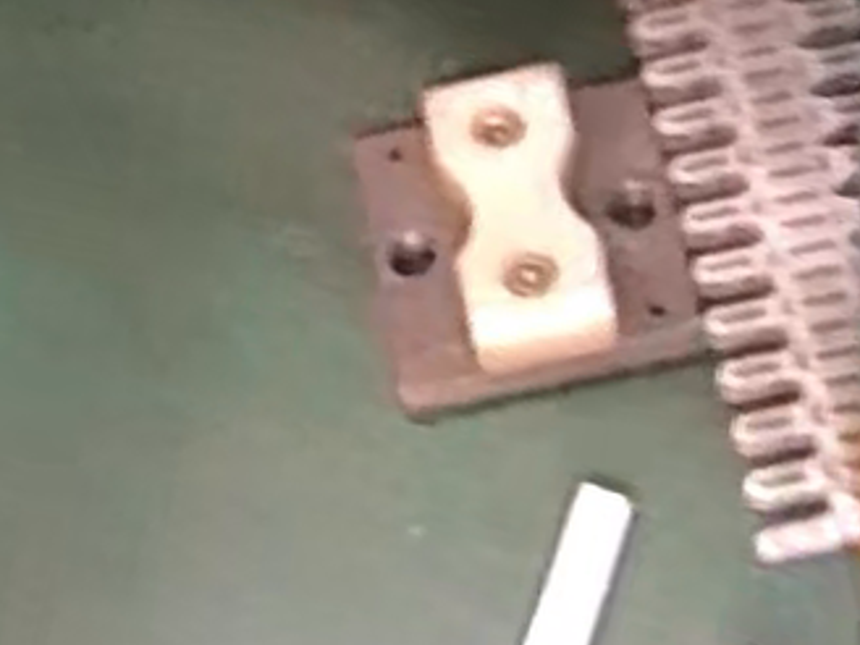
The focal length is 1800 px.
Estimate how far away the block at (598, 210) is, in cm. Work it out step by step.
Edges: (491, 74), (558, 388)
Real span: about 7.0 cm
Span in pixels = sqrt((558 - 491)^2 + (388 - 74)^2) = 321 px
Distance from the camera = focal length * real span / span in pixels = 1800 * 7.0 / 321 = 39.3 cm
